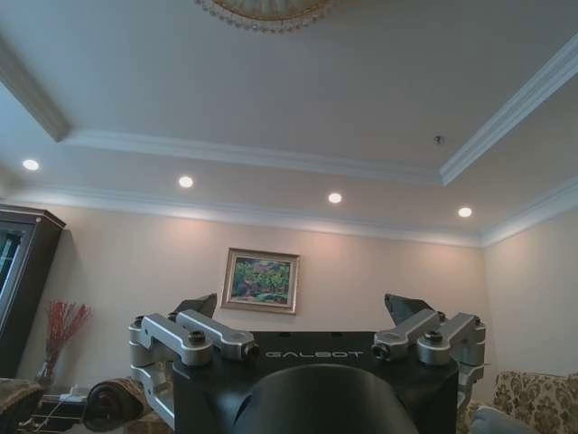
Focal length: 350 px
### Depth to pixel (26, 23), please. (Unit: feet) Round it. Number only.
7

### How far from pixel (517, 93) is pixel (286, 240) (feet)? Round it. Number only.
8

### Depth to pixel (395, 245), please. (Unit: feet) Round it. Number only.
14

